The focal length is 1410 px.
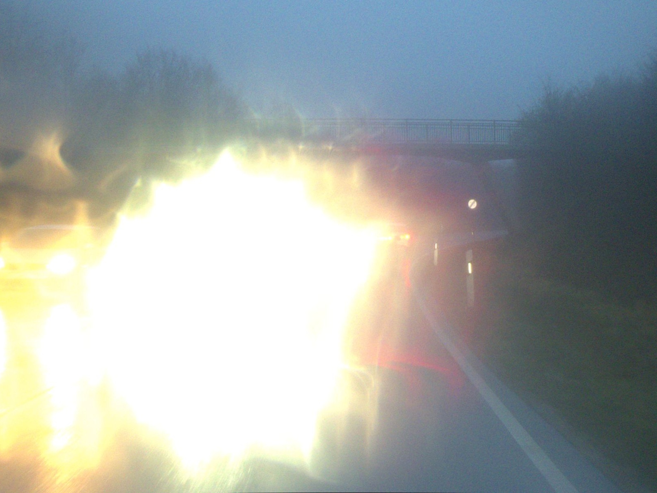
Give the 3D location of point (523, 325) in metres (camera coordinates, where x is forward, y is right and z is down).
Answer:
(20.83, 2.88, 1.16)

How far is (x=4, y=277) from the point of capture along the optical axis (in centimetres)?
2732

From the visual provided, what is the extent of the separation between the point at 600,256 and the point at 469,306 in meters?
14.3

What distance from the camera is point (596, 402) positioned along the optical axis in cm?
1225

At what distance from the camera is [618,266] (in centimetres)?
3914

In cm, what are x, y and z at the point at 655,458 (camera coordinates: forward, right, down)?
(954, 222, 143)

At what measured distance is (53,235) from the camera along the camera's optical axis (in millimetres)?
27440

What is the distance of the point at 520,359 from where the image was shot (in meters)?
16.1

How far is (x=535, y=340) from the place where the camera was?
19.2 meters

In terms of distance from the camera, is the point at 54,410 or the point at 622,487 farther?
the point at 54,410

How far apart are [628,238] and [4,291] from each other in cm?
1870

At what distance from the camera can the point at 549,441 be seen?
972 cm

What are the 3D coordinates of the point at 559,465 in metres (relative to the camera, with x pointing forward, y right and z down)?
(9.01, 1.48, 1.39)

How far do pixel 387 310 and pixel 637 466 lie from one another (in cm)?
2837

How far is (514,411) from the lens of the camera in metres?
11.7

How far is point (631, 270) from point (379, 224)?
22.5 feet

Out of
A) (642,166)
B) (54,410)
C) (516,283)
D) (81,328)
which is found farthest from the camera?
(642,166)

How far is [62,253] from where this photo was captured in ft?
90.0

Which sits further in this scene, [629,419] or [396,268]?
[396,268]

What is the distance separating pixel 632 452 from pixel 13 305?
19359mm

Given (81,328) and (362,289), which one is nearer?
(81,328)

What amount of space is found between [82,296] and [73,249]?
929 millimetres

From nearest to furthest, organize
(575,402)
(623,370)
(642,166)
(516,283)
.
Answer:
1. (575,402)
2. (623,370)
3. (516,283)
4. (642,166)
